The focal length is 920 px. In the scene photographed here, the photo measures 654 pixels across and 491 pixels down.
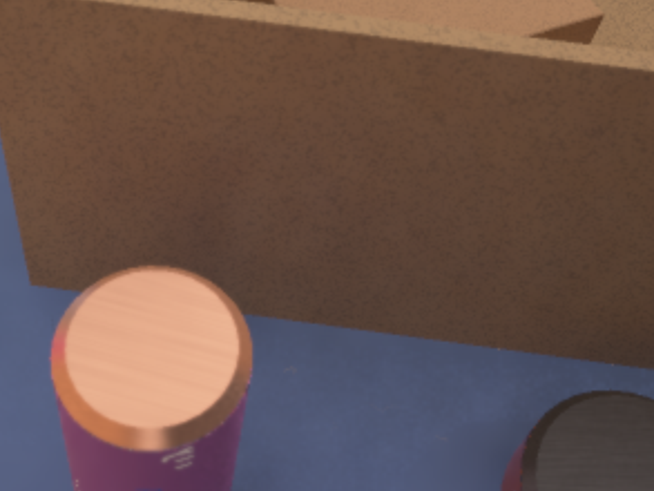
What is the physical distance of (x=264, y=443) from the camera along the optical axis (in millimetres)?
373

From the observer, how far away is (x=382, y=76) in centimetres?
27.9

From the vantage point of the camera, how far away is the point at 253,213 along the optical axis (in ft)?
1.120

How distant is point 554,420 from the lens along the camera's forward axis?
35.8cm

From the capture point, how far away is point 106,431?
22.9 centimetres

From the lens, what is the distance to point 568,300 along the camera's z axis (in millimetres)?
377
